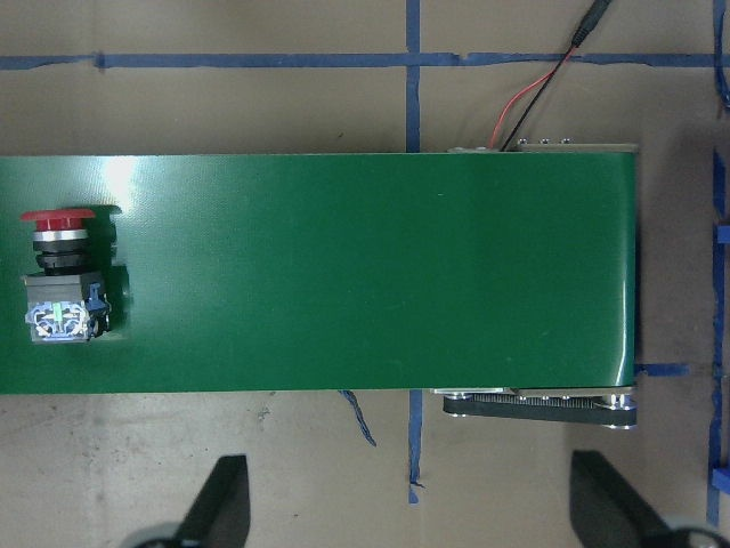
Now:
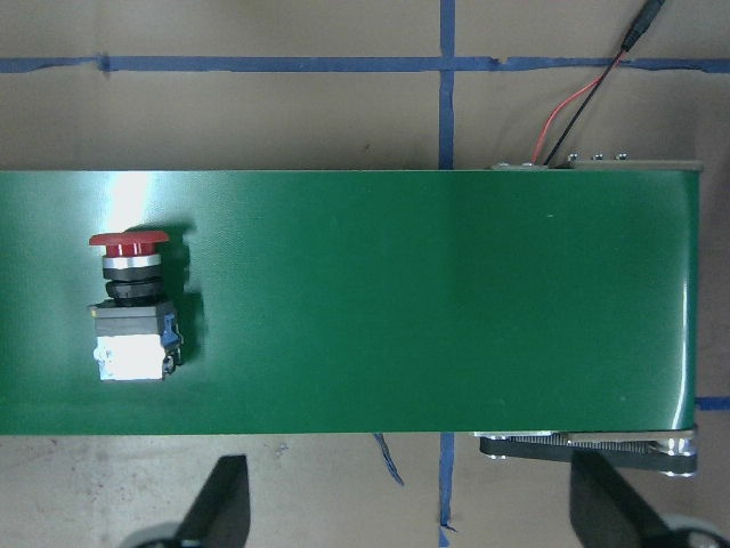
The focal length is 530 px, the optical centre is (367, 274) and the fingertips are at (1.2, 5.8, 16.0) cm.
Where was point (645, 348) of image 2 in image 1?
[588, 313]
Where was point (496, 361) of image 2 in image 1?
[451, 324]
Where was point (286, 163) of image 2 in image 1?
[265, 149]
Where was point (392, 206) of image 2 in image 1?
[356, 186]
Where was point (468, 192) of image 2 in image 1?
[424, 173]
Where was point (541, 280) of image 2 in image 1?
[492, 251]
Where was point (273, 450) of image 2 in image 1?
[255, 414]
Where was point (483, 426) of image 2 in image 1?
[439, 382]
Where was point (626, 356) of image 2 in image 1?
[572, 320]
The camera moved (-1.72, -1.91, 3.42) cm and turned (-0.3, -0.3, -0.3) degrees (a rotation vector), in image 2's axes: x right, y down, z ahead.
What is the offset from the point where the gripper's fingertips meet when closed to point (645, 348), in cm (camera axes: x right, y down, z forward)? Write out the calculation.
Match in image 1: (588, 313)
Lens distortion: small
Without the rotation = (588, 313) rotated by (0.3, 0.3, 0.3) degrees = (591, 311)
Parallax in x = 591 − 645 = -54 px
Pixels from centre = 591 − 367 = 224 px
Depth = (focal length × move right − pixels from centre × move ahead) / parallax = (530 × (-1.72) − 224 × 3.42) / (-54) = (-911.6 − 766.08) / (-54) = -1677.68 / (-54) = 31.1 cm
Right of the camera = (x − centre x) × depth / focal length = (645 − 367) × 31.1 / 530 = 16.3 cm
Down from the camera = (y − centre y) × depth / focal length = (348 − 274) × 31.1 / 530 = 4.3 cm
Offset = (right, down, depth) − fingertips = (16.3, 4.3, 31.1) − (1.2, 5.8, 16.0) = (15.1, -1.5, 15.1) cm
Would closing now pinch that exact spot? no
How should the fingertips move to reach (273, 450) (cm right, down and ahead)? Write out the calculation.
Match in image 1: (255, 414)
Lens distortion: small
Without the rotation = (255, 414) rotated by (0.3, 0.3, 0.3) degrees = (257, 410)
Parallax in y = 410 − 450 = -40 px
Pixels from centre = 410 − 274 = 136 px
Depth = (focal length × move down − pixels from centre × move ahead) / parallax = (530 × (-1.91) − 136 × 3.42) / (-40) = (-1012.3 − 465.12) / (-40) = -1477.42 / (-40) = 36.9 cm
Right of the camera = (x − centre x) × depth / focal length = (273 − 367) × 36.9 / 530 = -6.5 cm
Down from the camera = (y − centre y) × depth / focal length = (450 − 274) × 36.9 / 530 = 12.3 cm
Offset = (right, down, depth) − fingertips = (-6.5, 12.3, 36.9) − (1.2, 5.8, 16.0) = (-7.7, 6.5, 20.9) cm
Would closing now pinch that exact spot? no
